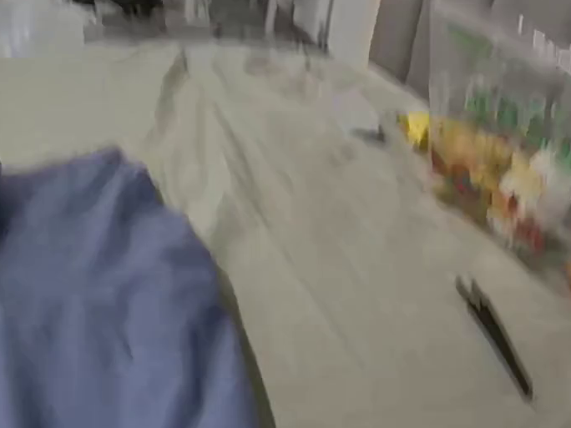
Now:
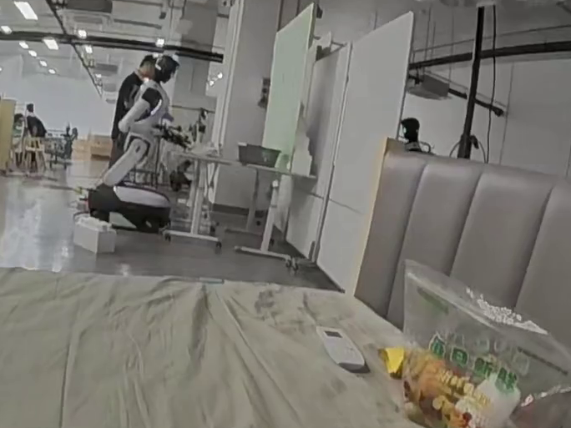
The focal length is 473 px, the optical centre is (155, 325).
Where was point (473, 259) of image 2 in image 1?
[514, 18]
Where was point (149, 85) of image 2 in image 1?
out of view
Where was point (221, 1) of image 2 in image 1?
out of view
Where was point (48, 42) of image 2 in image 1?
out of view
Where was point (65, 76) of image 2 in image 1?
out of view
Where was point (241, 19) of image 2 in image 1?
out of view
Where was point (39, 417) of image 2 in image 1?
out of view
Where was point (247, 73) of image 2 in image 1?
out of view
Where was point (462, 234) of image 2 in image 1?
out of view
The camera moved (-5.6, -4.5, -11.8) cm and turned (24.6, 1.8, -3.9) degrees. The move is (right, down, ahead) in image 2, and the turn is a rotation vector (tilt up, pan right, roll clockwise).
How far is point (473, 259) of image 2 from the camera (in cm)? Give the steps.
Match in image 1: (514, 18)
Lens distortion: too large to triangulate
Estimated depth: about 64.6 cm
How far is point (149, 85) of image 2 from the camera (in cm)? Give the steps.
Match in image 1: out of view, so can't triangulate
Estimated depth: about 366.8 cm
